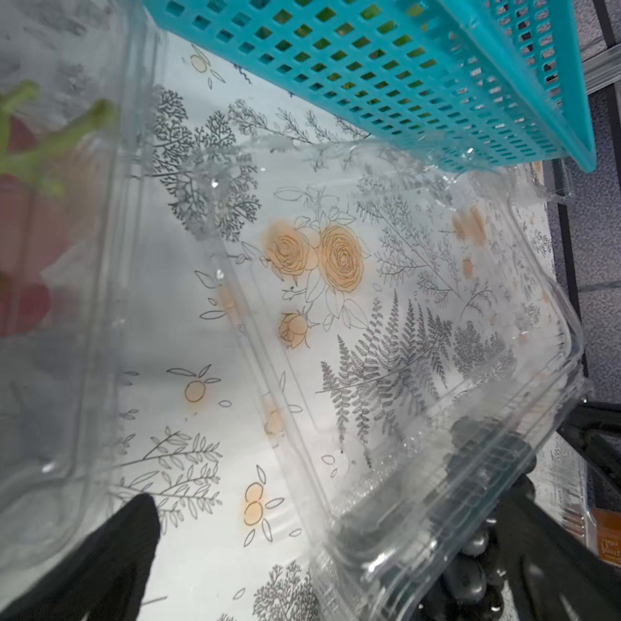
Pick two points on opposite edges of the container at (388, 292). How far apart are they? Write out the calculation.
Actual span ≈ 21.5 cm
Edges: (335, 144), (476, 525)
Apparent span = √((476 − 335)² + (525 − 144)²) = 406 px
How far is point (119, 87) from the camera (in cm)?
13.8
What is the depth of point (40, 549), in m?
0.106
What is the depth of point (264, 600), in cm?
15.4
